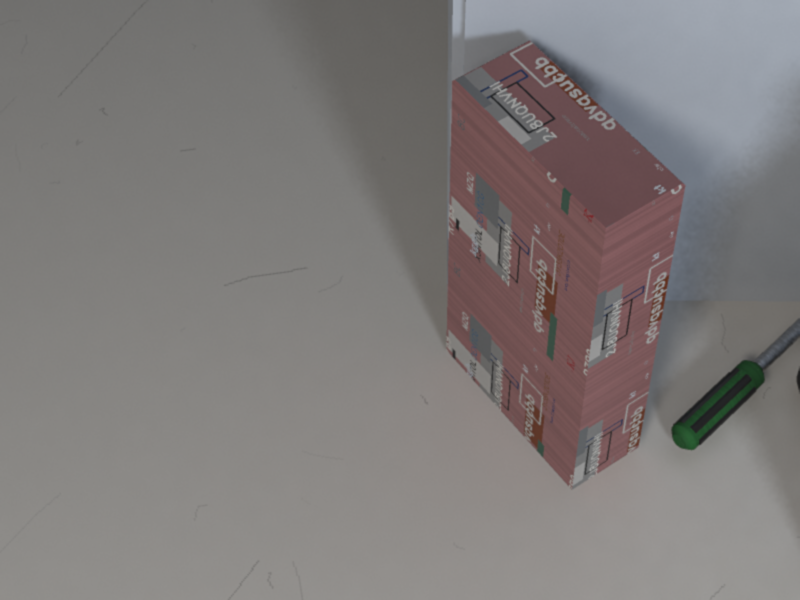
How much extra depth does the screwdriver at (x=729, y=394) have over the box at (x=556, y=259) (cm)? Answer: Just about 10.7 centimeters.
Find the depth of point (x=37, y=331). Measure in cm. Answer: About 82.4 centimeters from the camera.
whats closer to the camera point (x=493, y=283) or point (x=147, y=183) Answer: The closer one is point (x=493, y=283).
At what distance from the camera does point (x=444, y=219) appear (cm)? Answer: Its depth is about 86.3 centimeters.
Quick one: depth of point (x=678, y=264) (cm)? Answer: Around 81.1 centimeters.
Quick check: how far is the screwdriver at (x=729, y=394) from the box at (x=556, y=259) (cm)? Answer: I get 14.7 centimeters.
